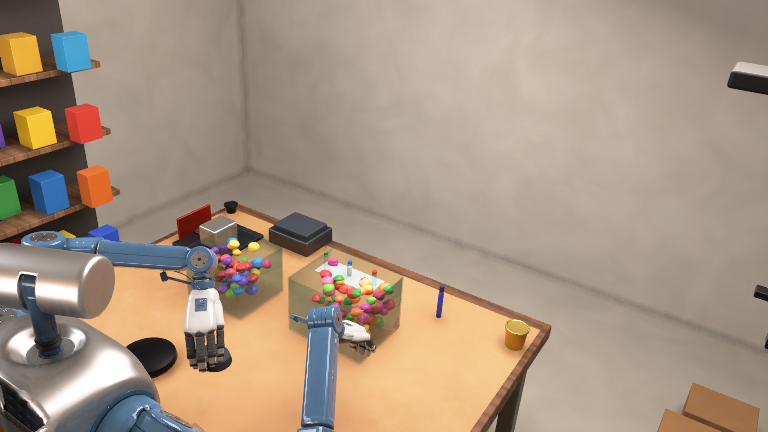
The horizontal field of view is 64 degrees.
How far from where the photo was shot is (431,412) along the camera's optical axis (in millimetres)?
2044

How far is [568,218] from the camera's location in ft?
12.983

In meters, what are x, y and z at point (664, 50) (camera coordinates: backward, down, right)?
(-3.302, -0.885, 1.500)

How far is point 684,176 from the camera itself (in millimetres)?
3480

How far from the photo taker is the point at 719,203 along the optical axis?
11.257 feet

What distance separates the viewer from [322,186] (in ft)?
16.514

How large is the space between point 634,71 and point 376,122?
1.808 m

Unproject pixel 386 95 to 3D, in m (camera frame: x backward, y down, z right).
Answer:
(-4.372, -0.853, 0.018)

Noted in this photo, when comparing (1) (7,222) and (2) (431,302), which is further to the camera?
(1) (7,222)

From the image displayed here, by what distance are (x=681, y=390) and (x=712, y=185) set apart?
3.703 feet

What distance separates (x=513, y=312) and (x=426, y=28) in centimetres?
218.9

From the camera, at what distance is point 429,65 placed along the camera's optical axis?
4100 mm

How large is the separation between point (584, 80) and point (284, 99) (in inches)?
93.21

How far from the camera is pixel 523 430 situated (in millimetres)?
2949

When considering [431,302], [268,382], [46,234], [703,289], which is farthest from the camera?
[703,289]

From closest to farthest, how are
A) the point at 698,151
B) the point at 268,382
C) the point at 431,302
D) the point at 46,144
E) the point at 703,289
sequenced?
1. the point at 268,382
2. the point at 431,302
3. the point at 46,144
4. the point at 698,151
5. the point at 703,289

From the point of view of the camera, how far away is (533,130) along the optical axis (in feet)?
12.694

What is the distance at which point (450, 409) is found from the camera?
2.061m

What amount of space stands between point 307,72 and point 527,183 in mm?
1872

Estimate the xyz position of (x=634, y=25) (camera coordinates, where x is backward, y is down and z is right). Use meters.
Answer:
(-3.337, -1.029, 1.354)

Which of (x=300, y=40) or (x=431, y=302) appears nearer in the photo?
(x=431, y=302)

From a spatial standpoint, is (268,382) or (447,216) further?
(447,216)

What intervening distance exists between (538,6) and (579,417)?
7.451 ft
